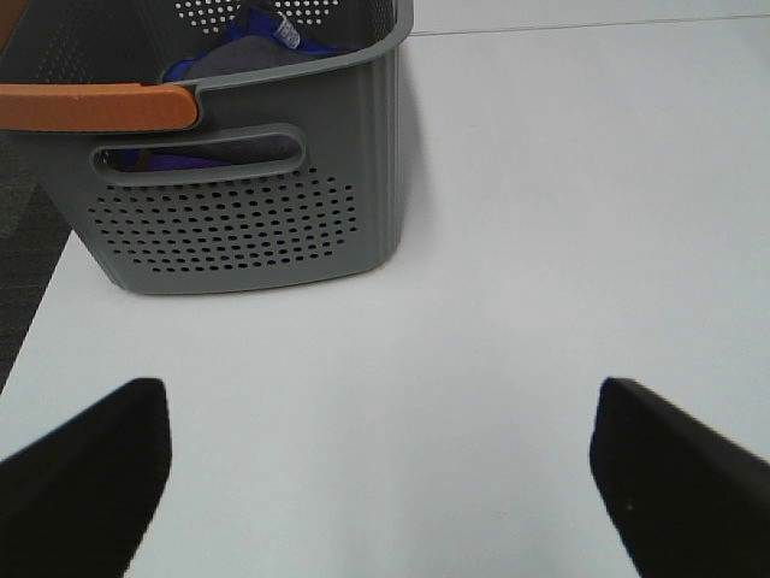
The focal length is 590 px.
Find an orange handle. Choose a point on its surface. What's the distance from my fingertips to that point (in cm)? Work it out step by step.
Where the fingertips would meet: pixel (382, 418), depth ≈ 12.1 cm
Orange handle: pixel (98, 108), depth ≈ 29.5 cm
Ahead = object depth - fingertip depth = 29.5 - 12.1 = 17.4 cm
Right of the fingertips ≈ -14.0 cm
Down from the fingertips ≈ -10.7 cm
Distance = √(ahead² + right² + down²) = √(17.4² + (-14.0)² + (-10.7)²) = 24.8 cm
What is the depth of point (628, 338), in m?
0.398
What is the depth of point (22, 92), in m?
0.291
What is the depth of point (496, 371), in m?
0.390
